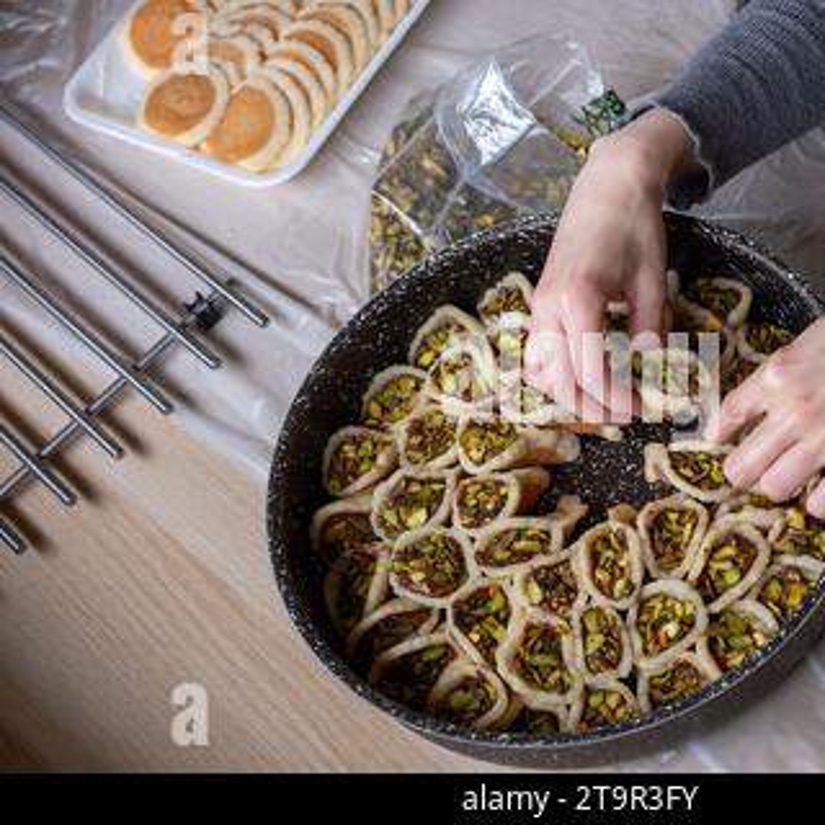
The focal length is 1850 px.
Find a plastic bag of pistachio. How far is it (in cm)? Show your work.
Position in the image: (485, 150)
Edges: (372, 243), (591, 65)
Span in the image = sqrt((591 - 372)**2 + (243 - 65)**2) = 282 px
Actual span ~ 16.1 cm
Depth = focal length * actual span / span in the image = 1850 * 16.1 / 282 = 105.6 cm
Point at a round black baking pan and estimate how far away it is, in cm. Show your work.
Position in the image: (576, 478)
Edges: (328, 349), (803, 653)
Span in the image = sqrt((803 - 328)**2 + (653 - 349)**2) = 564 px
Actual span ~ 28.5 cm
Depth = focal length * actual span / span in the image = 1850 * 28.5 / 564 = 93.5 cm
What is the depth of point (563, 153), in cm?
104.8
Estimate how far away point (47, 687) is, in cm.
96.5
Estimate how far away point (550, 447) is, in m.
0.94
